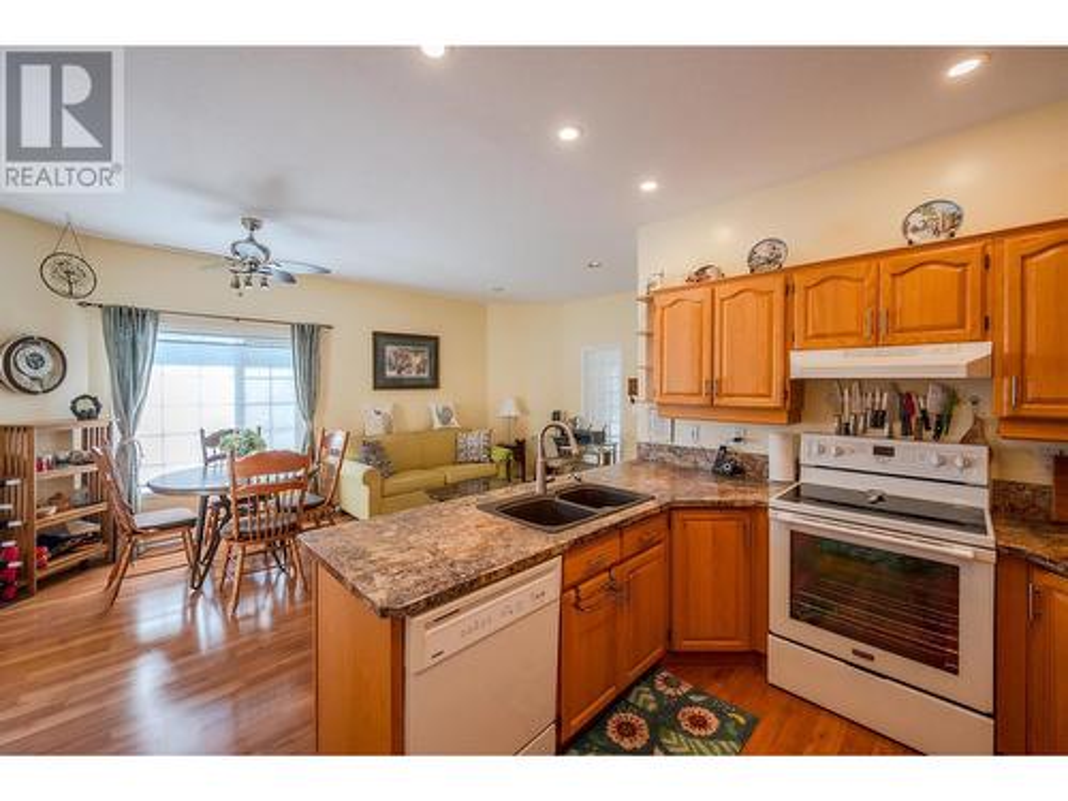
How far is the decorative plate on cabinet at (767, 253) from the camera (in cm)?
248.8
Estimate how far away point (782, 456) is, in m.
2.369
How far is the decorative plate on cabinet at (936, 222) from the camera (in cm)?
200.6
